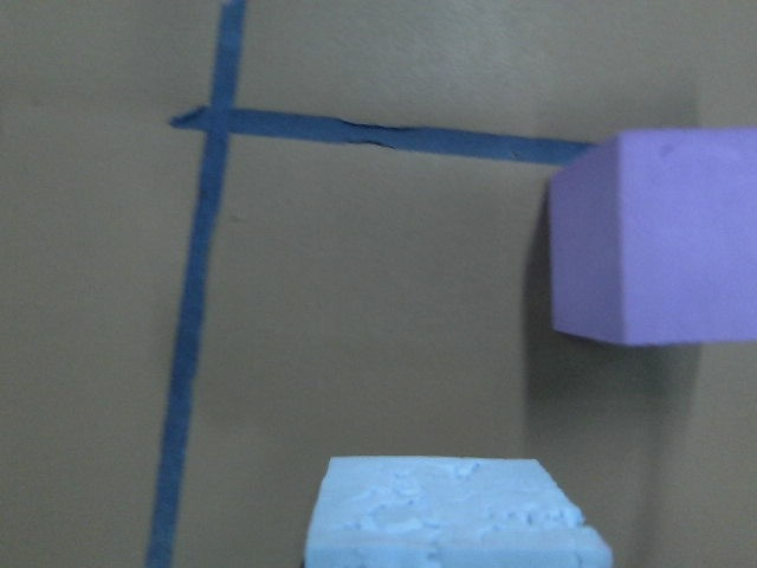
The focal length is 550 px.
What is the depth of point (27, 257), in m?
0.209
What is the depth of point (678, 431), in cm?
21.1
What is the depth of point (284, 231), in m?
0.209
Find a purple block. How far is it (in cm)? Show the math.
Location: (657, 237)
Edges: (652, 130), (652, 344)
Size in the image = 344 - 130 = 214 px
Real size ≈ 5.9 cm
Depth = focal length * real size / size in the image = 550 * 5.9 / 214 = 15.2 cm
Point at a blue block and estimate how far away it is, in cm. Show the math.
Location: (455, 515)
Edges: (314, 512), (581, 512)
Size in the image = 581 - 314 = 267 px
Real size ≈ 5.1 cm
Depth = focal length * real size / size in the image = 550 * 5.1 / 267 = 10.5 cm
